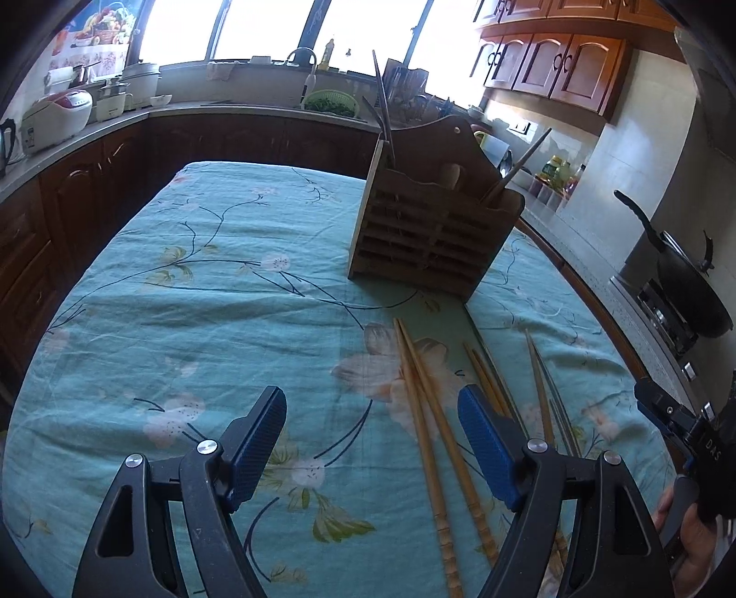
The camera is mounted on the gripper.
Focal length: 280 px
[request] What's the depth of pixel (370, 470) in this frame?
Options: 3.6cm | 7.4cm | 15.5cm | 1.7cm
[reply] 15.5cm
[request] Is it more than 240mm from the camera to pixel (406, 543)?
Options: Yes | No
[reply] No
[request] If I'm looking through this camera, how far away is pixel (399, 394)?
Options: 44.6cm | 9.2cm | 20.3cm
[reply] 20.3cm
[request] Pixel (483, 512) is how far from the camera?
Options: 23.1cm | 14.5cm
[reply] 14.5cm
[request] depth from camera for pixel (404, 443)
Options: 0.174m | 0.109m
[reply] 0.174m
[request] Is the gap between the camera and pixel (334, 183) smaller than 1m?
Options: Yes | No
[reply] Yes
